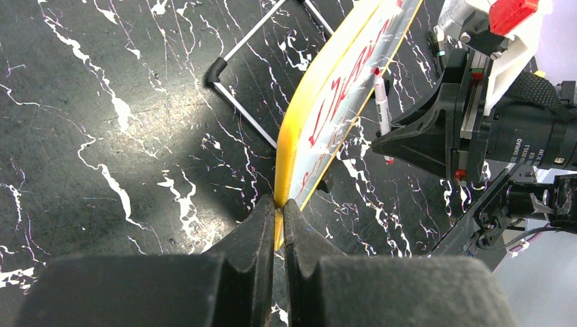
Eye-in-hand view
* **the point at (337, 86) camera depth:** 112mm.
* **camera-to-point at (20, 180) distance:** 213mm.
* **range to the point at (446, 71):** 217mm.
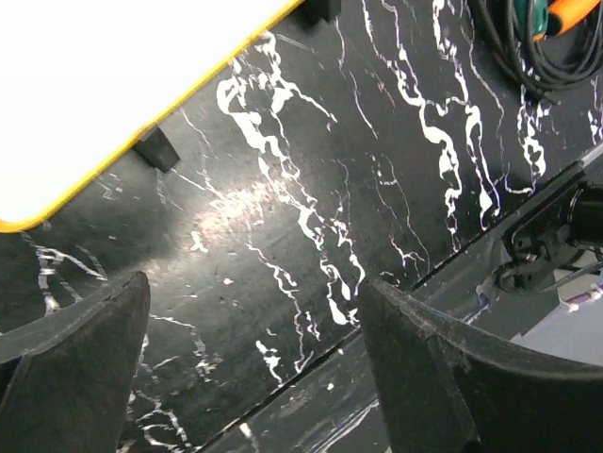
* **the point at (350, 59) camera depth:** 305mm.
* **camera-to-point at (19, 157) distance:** 181mm.
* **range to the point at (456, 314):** 394mm.
